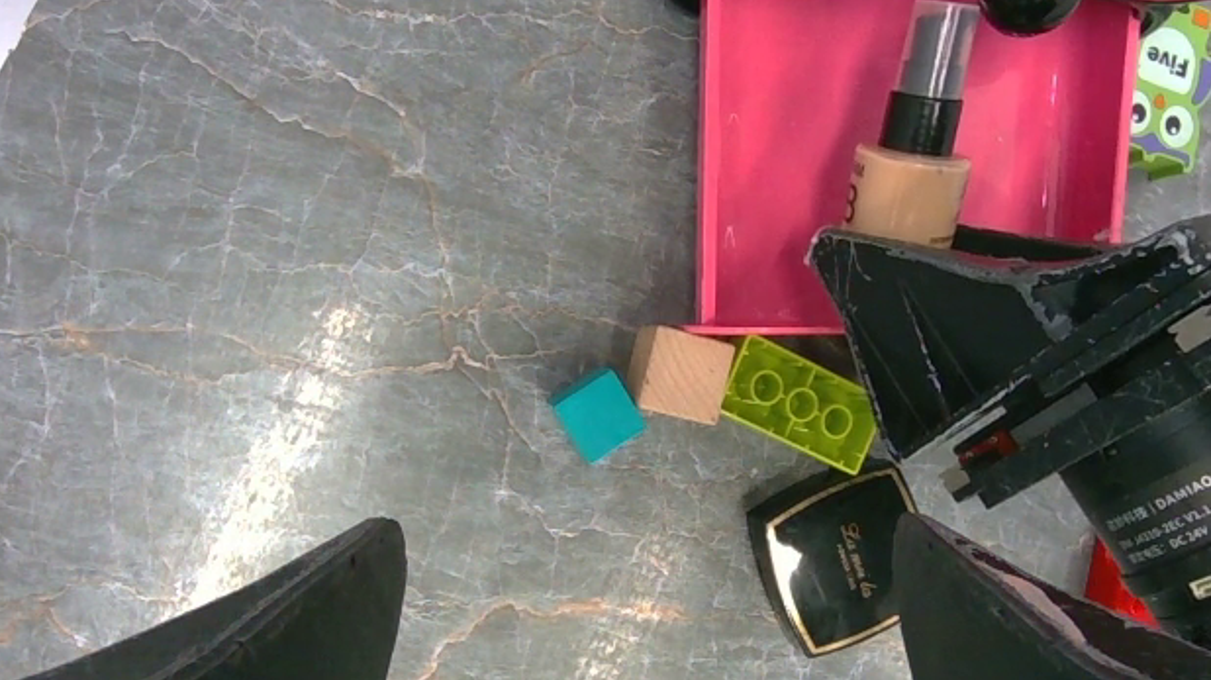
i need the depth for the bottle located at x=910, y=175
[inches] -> about 10.0 inches
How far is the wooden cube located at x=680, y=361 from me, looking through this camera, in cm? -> about 29.9 centimeters
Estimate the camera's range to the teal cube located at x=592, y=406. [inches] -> about 11.7 inches
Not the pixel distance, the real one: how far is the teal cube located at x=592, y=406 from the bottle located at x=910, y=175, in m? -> about 0.128 meters
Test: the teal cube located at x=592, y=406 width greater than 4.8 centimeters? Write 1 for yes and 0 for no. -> 0
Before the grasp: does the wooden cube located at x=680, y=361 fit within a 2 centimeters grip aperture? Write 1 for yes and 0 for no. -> 0
